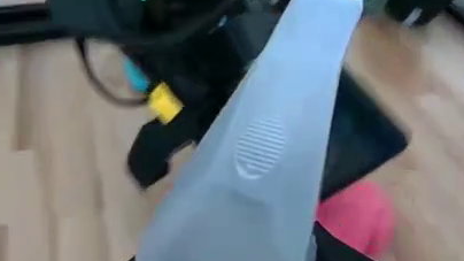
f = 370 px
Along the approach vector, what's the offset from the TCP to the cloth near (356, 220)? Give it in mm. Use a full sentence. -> The cloth near (356, 220) lies ahead of the gripper tips, along the gripper axis, by 207 mm.
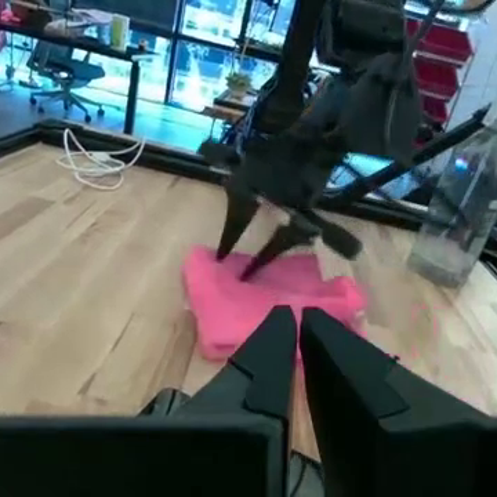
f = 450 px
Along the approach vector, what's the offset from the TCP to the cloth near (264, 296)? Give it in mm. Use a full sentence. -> The cloth near (264, 296) lies ahead of the gripper tips, along the gripper axis, by 300 mm.
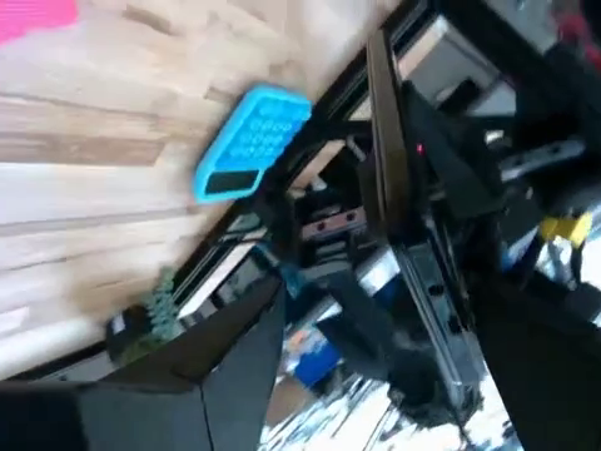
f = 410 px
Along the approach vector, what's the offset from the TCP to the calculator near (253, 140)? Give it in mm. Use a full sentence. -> The calculator near (253, 140) lies ahead of the gripper tips, along the gripper axis, by 382 mm.
